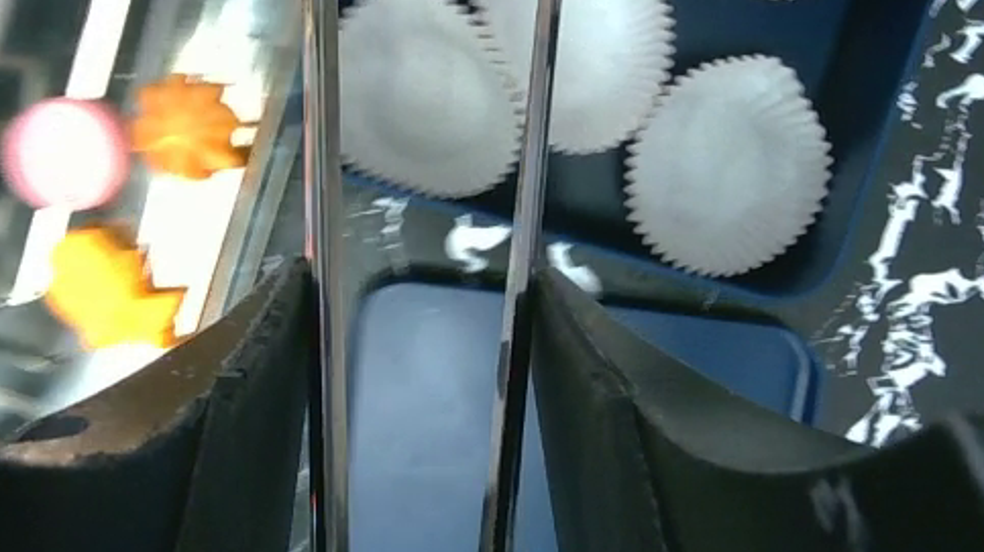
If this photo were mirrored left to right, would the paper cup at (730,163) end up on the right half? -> no
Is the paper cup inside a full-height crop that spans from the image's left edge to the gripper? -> no
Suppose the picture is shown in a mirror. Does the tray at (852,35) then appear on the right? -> no
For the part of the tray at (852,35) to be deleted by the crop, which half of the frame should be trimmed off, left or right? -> right
